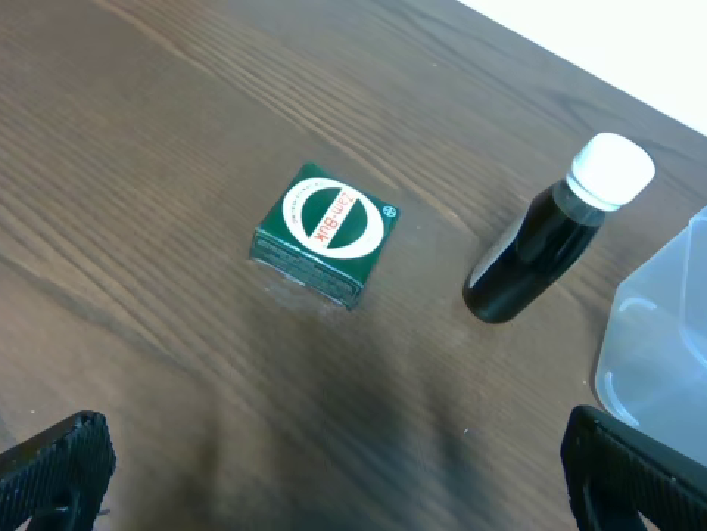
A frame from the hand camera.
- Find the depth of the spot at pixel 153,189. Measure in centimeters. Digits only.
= 26.5
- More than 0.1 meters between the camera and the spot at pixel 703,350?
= yes
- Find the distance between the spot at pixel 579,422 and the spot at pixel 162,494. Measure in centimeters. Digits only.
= 15.7
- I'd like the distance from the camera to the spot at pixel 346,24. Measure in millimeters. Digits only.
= 448
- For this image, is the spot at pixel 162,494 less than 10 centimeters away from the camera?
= no
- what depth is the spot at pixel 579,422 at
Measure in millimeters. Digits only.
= 92
